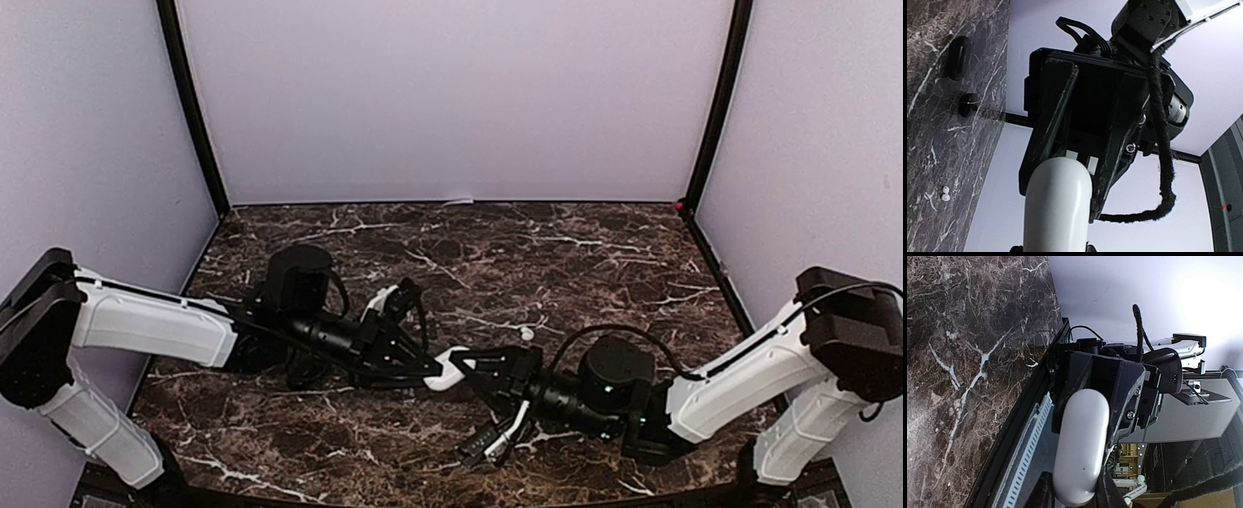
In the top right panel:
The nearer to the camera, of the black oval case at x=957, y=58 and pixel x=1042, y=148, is pixel x=1042, y=148.
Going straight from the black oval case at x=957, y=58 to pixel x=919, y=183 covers 184 mm.
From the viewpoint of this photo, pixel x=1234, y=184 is 2238 mm away.
